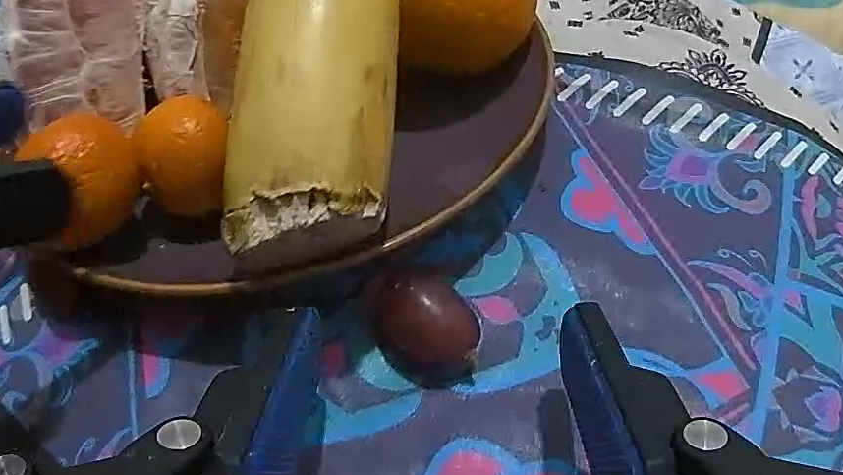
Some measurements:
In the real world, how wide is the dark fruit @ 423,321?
The breadth of the dark fruit @ 423,321 is about 2.4 centimeters.
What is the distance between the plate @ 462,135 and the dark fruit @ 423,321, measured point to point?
In the real scene, the plate @ 462,135 and the dark fruit @ 423,321 are separated by 6.4 centimeters, point to point.
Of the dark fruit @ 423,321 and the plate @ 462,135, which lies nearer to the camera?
Of the dark fruit @ 423,321 and the plate @ 462,135, nearest the camera position is the dark fruit.
